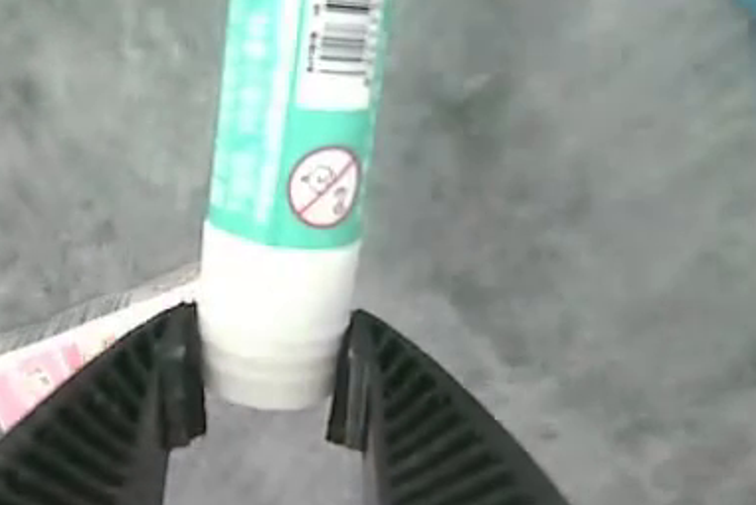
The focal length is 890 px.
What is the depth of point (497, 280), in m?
0.195
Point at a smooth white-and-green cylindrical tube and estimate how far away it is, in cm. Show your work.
Position in the image: (317, 60)
Edge pixels: (223, 53), (377, 69)
Apparent span = √((377 − 223)² + (69 − 53)²) = 155 px
True span ≈ 2.0 cm
Distance from the camera = focal length × true span ÷ apparent span = 890 × 2.0 ÷ 155 = 11.5 cm
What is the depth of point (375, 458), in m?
0.103
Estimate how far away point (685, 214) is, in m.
0.195
